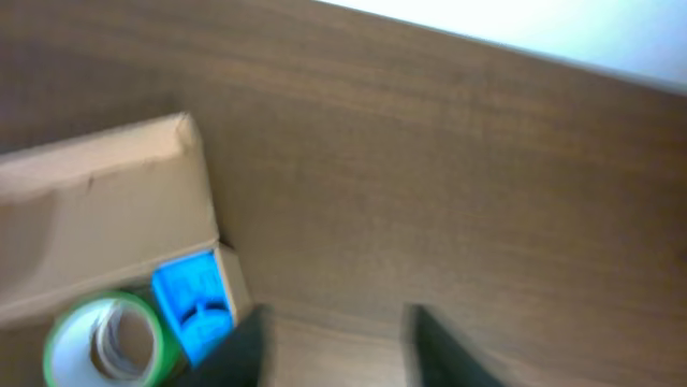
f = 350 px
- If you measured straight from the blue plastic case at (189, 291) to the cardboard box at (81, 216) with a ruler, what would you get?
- About 12.3 centimeters apart.
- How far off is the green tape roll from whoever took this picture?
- Maybe 28.9 centimeters.
